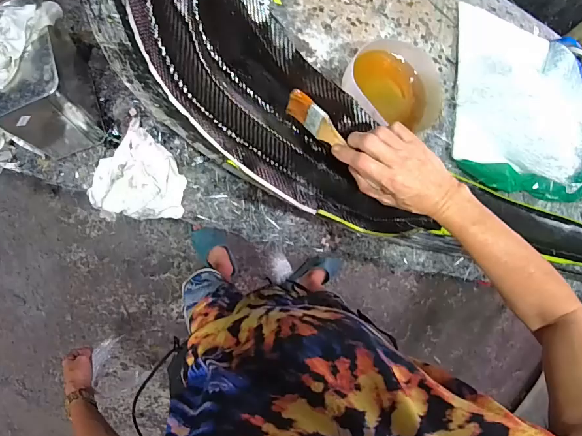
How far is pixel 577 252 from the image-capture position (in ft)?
2.535

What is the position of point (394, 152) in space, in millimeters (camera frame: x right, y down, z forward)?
(113, -70, 421)

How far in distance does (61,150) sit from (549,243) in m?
0.992

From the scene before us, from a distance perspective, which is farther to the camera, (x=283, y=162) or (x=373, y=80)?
(x=373, y=80)

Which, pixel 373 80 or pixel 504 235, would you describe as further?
pixel 373 80

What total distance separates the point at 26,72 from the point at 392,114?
1.934 ft

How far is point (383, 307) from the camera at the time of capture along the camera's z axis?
159.8 cm

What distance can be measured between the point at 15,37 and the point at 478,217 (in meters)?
0.574

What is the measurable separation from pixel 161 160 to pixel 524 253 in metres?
0.533

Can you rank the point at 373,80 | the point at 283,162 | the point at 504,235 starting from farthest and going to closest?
the point at 373,80, the point at 283,162, the point at 504,235

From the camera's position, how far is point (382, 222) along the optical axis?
0.625m

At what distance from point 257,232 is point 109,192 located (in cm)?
25.8

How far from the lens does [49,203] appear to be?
1274 millimetres

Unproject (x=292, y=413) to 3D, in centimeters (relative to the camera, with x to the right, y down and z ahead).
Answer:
(0.3, 17.2, 32.2)

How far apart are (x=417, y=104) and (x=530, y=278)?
1.374ft

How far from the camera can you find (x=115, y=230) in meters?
1.329

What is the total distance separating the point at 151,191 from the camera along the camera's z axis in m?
0.611

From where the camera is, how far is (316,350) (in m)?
0.406

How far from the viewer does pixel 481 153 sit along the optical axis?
0.726m

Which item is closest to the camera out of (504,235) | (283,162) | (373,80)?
(504,235)

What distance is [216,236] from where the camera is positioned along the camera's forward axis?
1352 mm

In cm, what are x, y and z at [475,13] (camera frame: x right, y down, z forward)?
(41.6, -43.8, 73.4)
